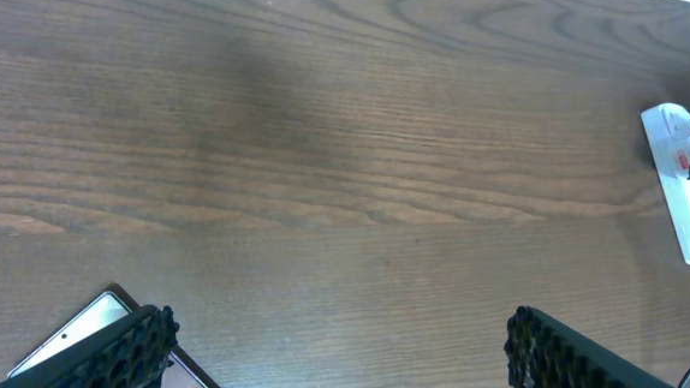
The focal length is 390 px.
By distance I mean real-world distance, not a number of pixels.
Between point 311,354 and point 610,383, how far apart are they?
0.282 meters

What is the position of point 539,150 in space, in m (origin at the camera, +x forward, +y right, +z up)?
(0.454, 0.226, 0.050)

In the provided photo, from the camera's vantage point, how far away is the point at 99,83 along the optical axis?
31.9 centimetres

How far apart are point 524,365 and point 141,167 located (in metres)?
0.310

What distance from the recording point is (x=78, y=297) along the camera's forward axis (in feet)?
0.912

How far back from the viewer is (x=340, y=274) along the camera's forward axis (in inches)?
13.49

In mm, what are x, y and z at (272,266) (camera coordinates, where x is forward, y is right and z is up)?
(326, -61, -60)

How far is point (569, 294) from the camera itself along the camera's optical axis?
0.414 metres

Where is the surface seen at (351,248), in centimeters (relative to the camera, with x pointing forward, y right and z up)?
(35.2, 0.6, -4.8)

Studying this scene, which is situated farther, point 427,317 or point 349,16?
point 349,16

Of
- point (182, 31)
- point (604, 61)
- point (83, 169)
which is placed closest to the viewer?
point (83, 169)

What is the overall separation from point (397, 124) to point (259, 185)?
6.14 inches

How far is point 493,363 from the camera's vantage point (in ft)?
1.201

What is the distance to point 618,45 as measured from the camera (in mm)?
554

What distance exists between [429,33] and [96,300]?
41.6 cm

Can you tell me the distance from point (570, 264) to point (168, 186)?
1.355 feet

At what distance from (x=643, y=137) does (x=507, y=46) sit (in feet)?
0.751

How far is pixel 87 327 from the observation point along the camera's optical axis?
26.8cm

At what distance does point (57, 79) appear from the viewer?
31.0 cm

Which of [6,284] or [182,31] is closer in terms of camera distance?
[6,284]

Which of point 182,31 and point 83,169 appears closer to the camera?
point 83,169

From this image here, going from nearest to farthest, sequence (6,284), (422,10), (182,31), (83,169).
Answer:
1. (6,284)
2. (83,169)
3. (182,31)
4. (422,10)

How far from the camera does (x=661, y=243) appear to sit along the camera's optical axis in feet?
1.569
